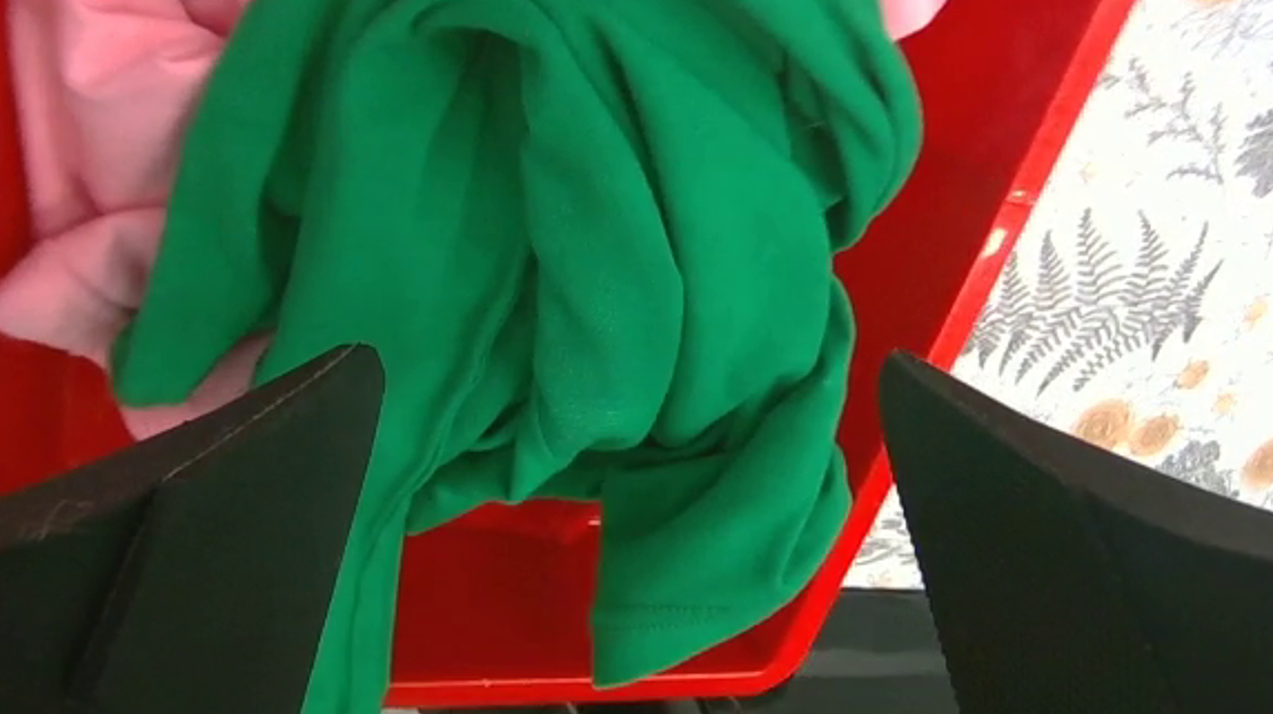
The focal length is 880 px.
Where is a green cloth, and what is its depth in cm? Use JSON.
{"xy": [546, 130], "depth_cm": 17.1}
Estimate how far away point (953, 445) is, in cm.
11.3
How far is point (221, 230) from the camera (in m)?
0.203
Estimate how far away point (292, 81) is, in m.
0.183
